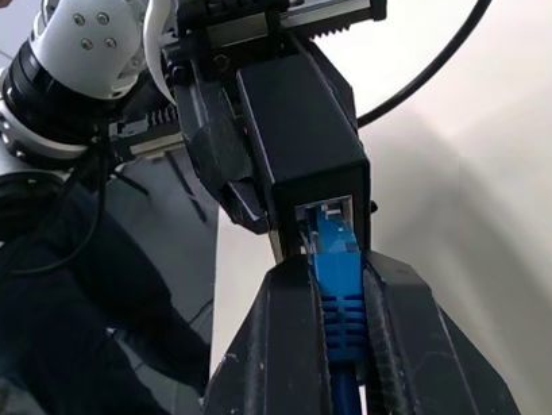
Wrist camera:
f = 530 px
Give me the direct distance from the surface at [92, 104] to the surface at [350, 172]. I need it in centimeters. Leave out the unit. 21.1
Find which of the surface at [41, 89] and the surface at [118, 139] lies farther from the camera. surface at [41, 89]
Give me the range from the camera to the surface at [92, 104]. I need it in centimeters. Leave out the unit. 27.6
